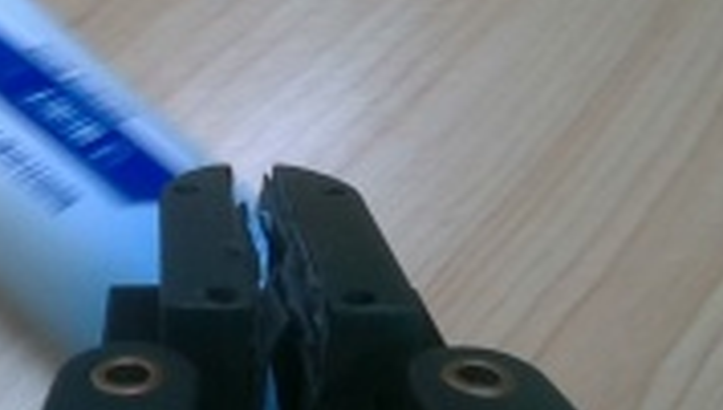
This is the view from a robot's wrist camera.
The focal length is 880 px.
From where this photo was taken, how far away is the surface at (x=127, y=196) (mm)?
It's about 135 millimeters away.
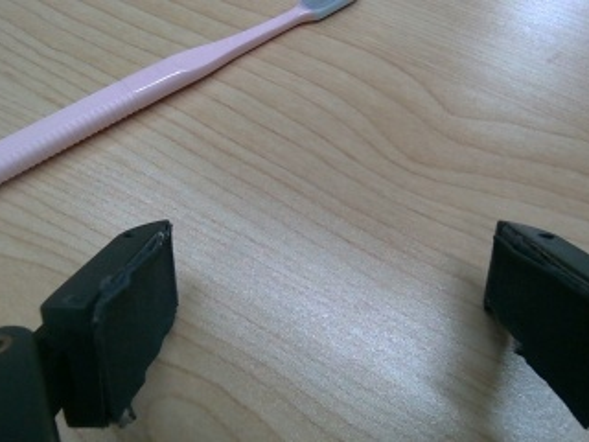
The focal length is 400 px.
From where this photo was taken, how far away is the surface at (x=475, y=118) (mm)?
It's about 132 millimeters away.
